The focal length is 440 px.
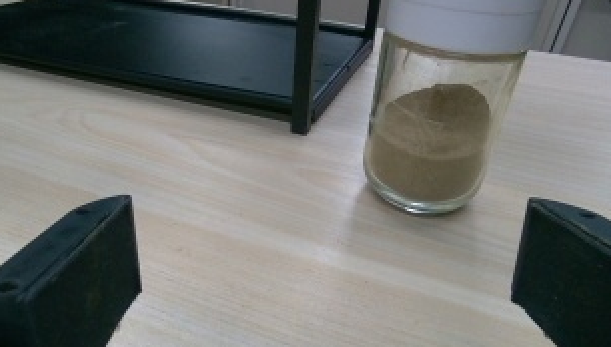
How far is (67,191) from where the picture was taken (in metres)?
0.213

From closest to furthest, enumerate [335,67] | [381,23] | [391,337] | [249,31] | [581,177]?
[391,337]
[581,177]
[335,67]
[249,31]
[381,23]

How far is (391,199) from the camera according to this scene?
21.4 centimetres

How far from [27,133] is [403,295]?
0.779 feet

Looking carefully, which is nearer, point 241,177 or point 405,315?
point 405,315

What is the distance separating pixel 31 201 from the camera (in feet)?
0.667

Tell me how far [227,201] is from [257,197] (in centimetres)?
1.5

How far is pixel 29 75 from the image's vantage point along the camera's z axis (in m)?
0.336

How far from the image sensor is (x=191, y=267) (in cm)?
17.6

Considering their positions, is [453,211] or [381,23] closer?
[453,211]

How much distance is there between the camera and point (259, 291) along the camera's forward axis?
168 mm

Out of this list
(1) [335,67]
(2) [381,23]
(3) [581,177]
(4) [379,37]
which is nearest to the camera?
(3) [581,177]

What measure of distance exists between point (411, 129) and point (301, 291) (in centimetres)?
8.4

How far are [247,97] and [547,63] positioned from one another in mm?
332

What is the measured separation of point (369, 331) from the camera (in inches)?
6.19

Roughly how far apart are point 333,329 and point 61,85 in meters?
0.285

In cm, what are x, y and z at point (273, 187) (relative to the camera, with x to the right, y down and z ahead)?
(-1.7, 0.8, 23.0)

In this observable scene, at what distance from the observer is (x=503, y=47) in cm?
16.8

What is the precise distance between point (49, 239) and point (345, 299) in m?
0.122

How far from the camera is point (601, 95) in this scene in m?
0.383

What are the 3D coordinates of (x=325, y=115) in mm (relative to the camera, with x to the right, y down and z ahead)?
(14, -41, 309)

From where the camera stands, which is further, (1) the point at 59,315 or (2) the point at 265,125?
(2) the point at 265,125

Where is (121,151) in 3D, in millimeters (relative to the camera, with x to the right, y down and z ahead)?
(-107, -13, 248)
